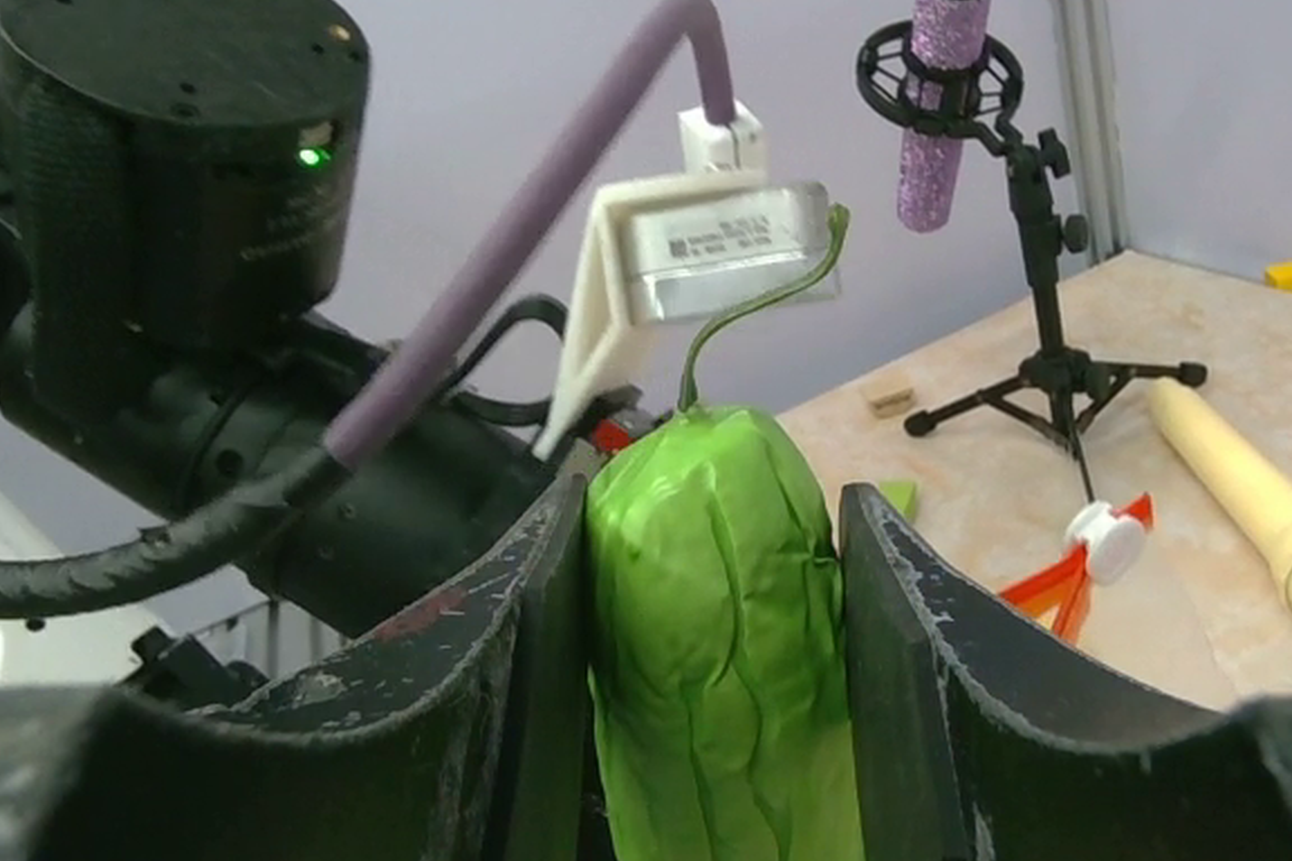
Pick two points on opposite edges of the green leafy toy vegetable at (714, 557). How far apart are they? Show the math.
Physical size ≈ 3.3 cm
Edges: (589, 561), (836, 555)
Apparent size = √((836 - 589)² + (561 - 555)²) = 247 px
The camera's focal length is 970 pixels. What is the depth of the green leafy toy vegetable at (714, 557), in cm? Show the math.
Distance = focal length × physical size / apparent size = 970 × 3.3 / 247 = 13.0 cm
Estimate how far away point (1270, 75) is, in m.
0.703
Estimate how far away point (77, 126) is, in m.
0.146
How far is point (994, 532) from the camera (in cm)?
56.5
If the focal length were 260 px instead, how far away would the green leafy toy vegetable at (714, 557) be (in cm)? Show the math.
Distance = focal length × physical size / apparent size = 260 × 3.3 / 247 = 3.5 cm
